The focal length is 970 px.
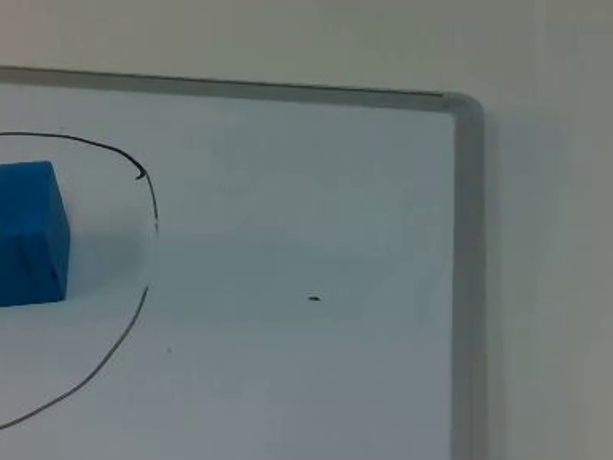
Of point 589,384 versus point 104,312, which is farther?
point 104,312

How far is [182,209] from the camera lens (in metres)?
0.522

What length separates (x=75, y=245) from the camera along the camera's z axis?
1.656 feet

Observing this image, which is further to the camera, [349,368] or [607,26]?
[607,26]

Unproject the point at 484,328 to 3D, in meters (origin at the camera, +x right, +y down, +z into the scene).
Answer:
(0.086, 0.048, 0.465)

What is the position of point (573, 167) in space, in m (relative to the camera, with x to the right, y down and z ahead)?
(0.150, -0.035, 0.548)

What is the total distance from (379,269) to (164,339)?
0.114 metres

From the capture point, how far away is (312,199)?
0.527 m

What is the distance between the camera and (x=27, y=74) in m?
0.608

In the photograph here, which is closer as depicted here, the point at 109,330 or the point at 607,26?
the point at 109,330

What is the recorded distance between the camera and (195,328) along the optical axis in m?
0.466

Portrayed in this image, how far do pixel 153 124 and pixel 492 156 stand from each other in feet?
0.646

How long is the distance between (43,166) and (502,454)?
25.2 cm

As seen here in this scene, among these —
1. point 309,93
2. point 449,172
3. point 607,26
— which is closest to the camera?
point 449,172

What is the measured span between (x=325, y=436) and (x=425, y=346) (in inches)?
2.73

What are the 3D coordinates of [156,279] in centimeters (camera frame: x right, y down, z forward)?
(-7.5, 2.5, 48.8)

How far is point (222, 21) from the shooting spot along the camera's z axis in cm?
65.4

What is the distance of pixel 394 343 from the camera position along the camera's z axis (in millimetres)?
458

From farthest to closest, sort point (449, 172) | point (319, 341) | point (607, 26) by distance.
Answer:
point (607, 26)
point (449, 172)
point (319, 341)

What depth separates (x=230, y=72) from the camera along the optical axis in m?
0.614

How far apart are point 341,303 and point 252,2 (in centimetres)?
27.8

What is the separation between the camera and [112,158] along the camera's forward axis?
1.808 feet

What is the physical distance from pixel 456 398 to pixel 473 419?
1.3 centimetres
